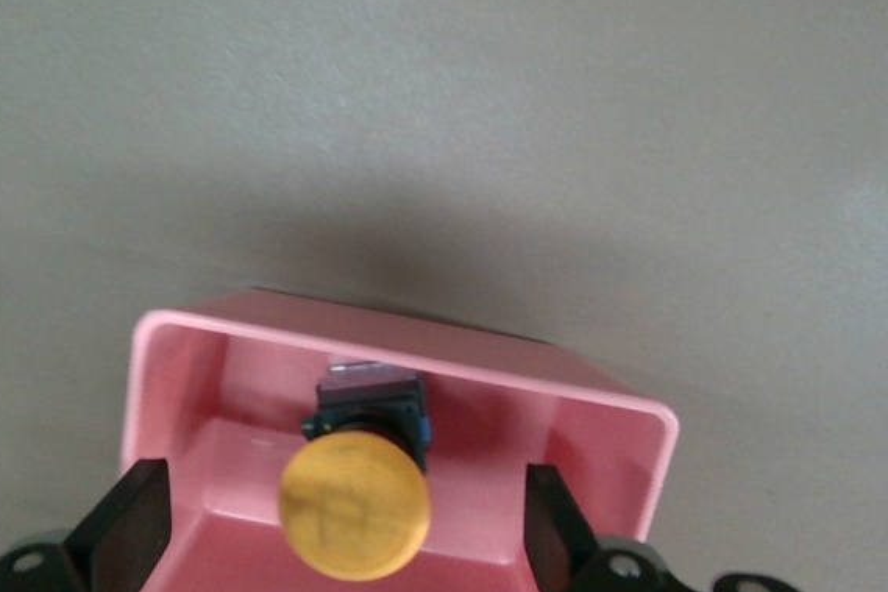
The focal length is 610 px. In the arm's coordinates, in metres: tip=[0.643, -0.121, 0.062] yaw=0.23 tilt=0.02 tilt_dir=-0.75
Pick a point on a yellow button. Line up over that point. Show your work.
Yellow button: pixel (353, 506)
Going straight down, the gripper lands at: (352, 478)
Error right in the image ≈ 0.000 m
Error up in the image ≈ 0.001 m
Image right, in the arm's axes = (cos(yaw), sin(yaw)) = (cos(0.23), sin(0.23)) = (0.974, 0.228)
Image up, in the arm's axes = (-sin(yaw), cos(yaw)) = (-0.228, 0.974)
Move = error right × image right + error up × image up = 0.000 × (0.974, 0.228) + 0.001 × (-0.228, 0.974) = (0.000, 0.001) m
Goal = tip + move = (0.643, -0.121) + (0.000, 0.001) = (0.643, -0.120) m
Length of the move = √(0.000² + 0.001²) = 0.001 m
Lined up before moving (within 0.02 m)? 0.001 < 0.02, so yes
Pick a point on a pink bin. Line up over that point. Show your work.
Pink bin: pixel (170, 395)
Going straight down, the gripper lands at: (352, 478)
Error right in the image ≈ -0.054 m
Error up in the image ≈ 0.019 m
Image right, in the arm's axes = (cos(yaw), sin(yaw)) = (cos(0.23), sin(0.23)) = (0.974, 0.228)
Image up, in the arm's axes = (-sin(yaw), cos(yaw)) = (-0.228, 0.974)
Move = error right × image right + error up × image up = -0.054 × (0.974, 0.228) + 0.019 × (-0.228, 0.974) = (-0.057, 0.006) m
Goal = tip + move = (0.643, -0.121) + (-0.057, 0.006) = (0.586, -0.115) m
Length of the move = √((-0.057)² + 0.006²) = 0.057 m
Lined up before moving (within 0.02 m)? 0.057 ≥ 0.02, so no
